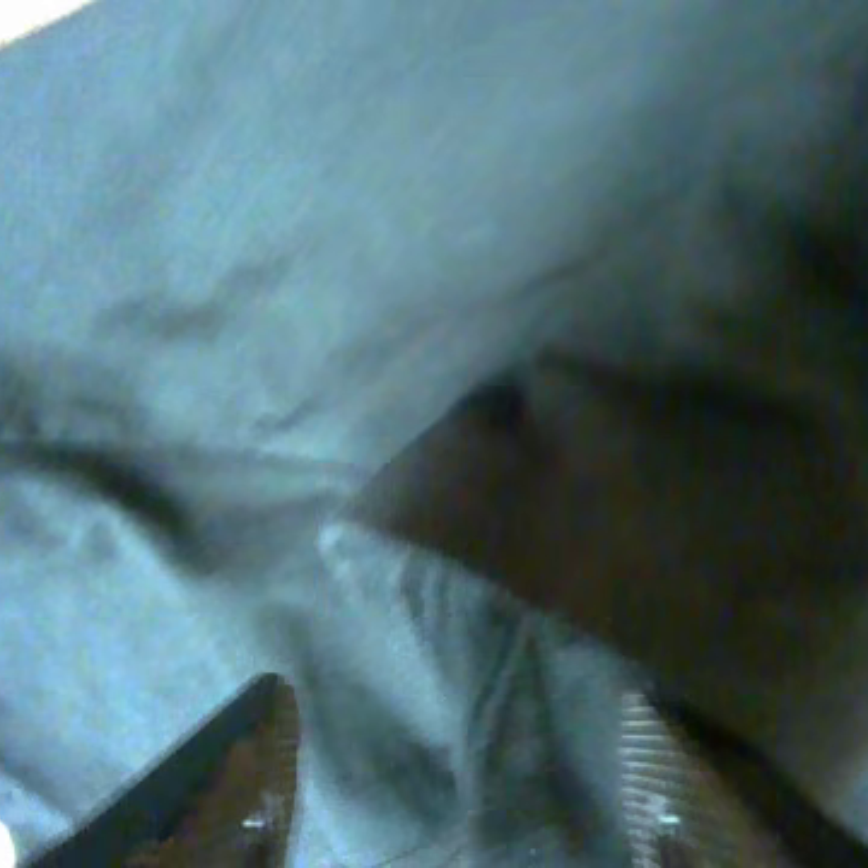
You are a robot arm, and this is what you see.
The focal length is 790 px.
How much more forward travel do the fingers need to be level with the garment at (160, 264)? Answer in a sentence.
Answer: The forward offset of the garment from the gripper's fingertips along the gripper's pointing direction is 103 millimeters.
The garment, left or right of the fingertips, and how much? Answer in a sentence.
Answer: To line the gripper up with the garment, it needs to move 68 millimeters left.
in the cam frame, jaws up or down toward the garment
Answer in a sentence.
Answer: The gripper, to aim squarely at the garment, must move in the image up.
